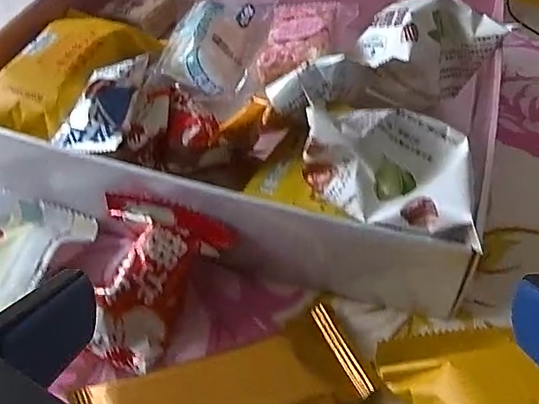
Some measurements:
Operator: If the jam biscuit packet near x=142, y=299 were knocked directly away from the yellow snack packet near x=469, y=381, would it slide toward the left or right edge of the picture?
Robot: Left.
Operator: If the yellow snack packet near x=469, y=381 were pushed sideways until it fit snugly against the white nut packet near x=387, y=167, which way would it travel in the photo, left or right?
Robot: Left.
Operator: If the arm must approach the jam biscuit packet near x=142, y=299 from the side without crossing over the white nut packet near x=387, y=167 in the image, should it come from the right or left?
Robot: Left.
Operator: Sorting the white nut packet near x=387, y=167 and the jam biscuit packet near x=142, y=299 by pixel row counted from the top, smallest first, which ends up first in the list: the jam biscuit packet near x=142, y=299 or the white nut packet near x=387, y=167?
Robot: The white nut packet.
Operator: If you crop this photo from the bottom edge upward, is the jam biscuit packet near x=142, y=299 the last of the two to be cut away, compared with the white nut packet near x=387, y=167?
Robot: No.
